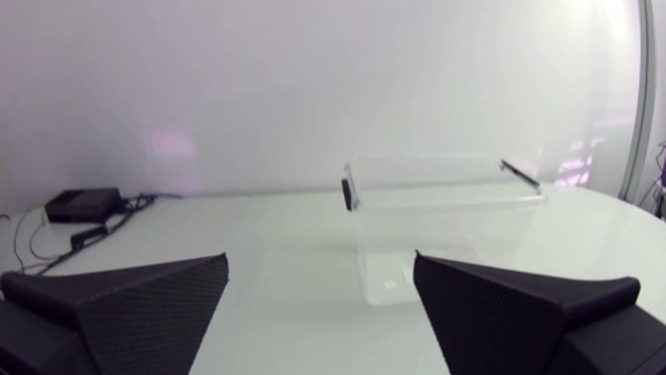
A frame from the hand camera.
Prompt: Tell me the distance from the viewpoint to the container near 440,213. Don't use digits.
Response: thirteen inches

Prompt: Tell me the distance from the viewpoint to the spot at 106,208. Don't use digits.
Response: twenty-five inches

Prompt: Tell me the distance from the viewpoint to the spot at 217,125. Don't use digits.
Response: twenty-eight inches

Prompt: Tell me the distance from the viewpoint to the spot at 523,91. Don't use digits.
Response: thirty inches

